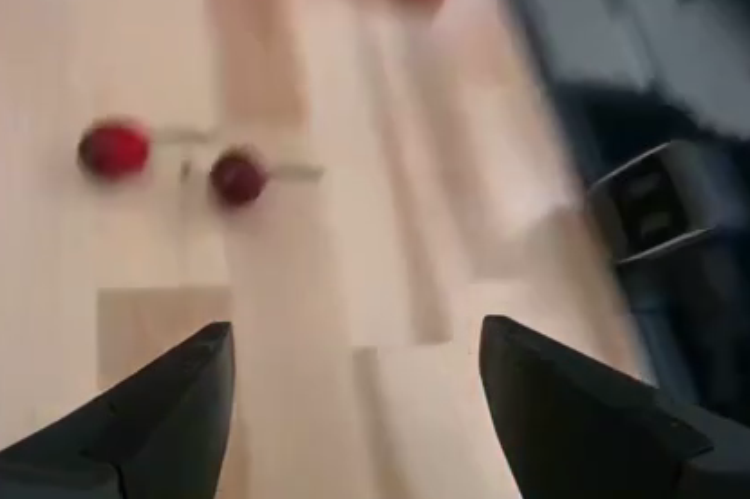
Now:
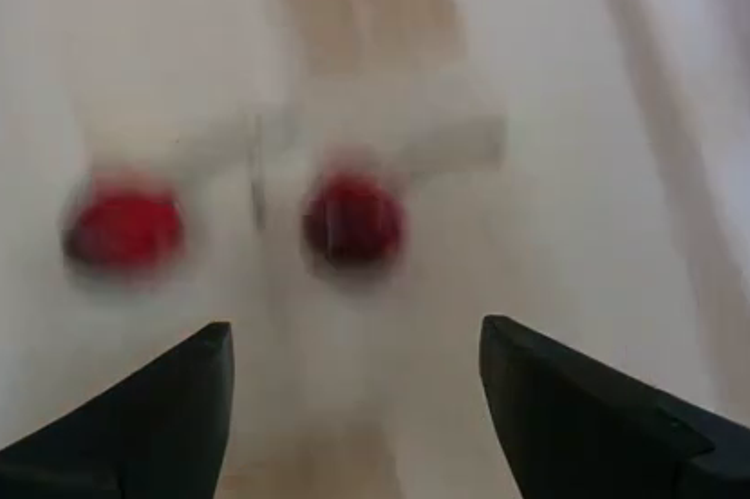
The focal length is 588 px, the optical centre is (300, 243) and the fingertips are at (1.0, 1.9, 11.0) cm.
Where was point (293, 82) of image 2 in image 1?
[215, 115]
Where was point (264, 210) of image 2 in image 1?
[188, 171]
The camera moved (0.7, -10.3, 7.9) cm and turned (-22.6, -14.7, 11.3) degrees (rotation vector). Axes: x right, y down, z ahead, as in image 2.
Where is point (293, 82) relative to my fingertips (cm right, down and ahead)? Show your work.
Same point in image 1: (215, 115)
Lens distortion: small
Corrected for the turn = (215, 115) rotated by (22.6, 14.7, -11.3) degrees = (313, -155)
Shift in y = -155 - 82 = -237 px
Pixels from centre = -155 - 243 = -398 px
Depth = (focal length · move down - pixels from centre · move ahead) / shift = (588 · (-10.3) - (-398) · 7.9) / (-237) = (-6056.4 - (-3144.2)) / (-237) = -2912.2 / (-237) = 12.3 cm
Right of the camera = (x - centre x) · depth / focal length = (293 - 300) · 12.3 / 588 = -0.1 cm
Down from the camera = (y - centre y) · depth / focal length = (82 - 243) · 12.3 / 588 = -3.4 cm
From the fingertips = (right, down, depth) - fingertips = (-0.1, -3.4, 12.3) - (1.0, 1.9, 11.0) = (-1.1, -5.3, 1.3) cm
Between the fingers? no
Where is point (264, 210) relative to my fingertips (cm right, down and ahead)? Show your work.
Same point in image 1: (188, 171)
Lens distortion: small
Corrected for the turn = (188, 171) rotated by (22.6, 14.7, -11.3) degrees = (298, -74)
Shift in y = -74 - 210 = -284 px
Pixels from centre = -74 - 243 = -317 px
Depth = (focal length · move down - pixels from centre · move ahead) / shift = (588 · (-10.3) - (-317) · 7.9) / (-284) = (-6056.4 - (-2504.3)) / (-284) = -3552.1 / (-284) = 12.5 cm
Right of the camera = (x - centre x) · depth / focal length = (264 - 300) · 12.5 / 588 = -0.8 cm
Down from the camera = (y - centre y) · depth / focal length = (210 - 243) · 12.5 / 588 = -0.7 cm
From the fingertips = (right, down, depth) - fingertips = (-0.8, -0.7, 12.5) - (1.0, 1.9, 11.0) = (-1.8, -2.6, 1.5) cm
Between the fingers? no
